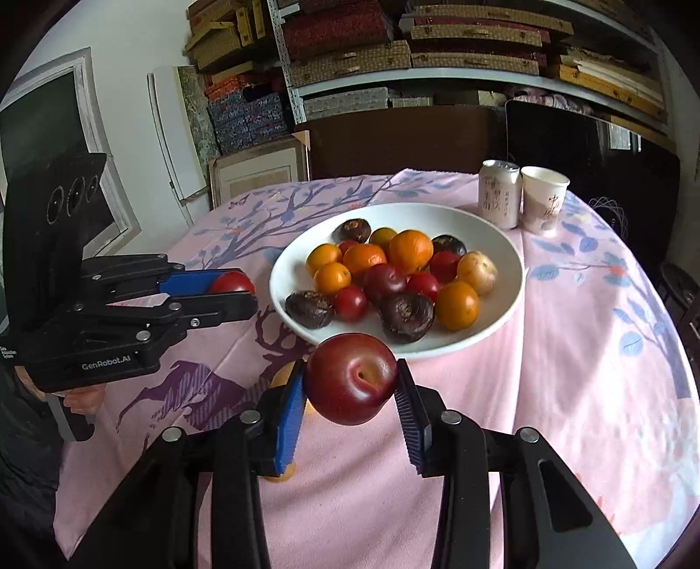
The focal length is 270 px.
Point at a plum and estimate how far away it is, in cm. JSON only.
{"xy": [350, 379], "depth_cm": 9.9}
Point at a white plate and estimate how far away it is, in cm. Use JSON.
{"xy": [508, 284], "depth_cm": 21.7}
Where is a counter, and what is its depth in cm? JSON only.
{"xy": [568, 393], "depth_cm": 14.4}
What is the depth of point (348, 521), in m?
0.122
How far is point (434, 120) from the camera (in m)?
0.876
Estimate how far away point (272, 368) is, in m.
0.224
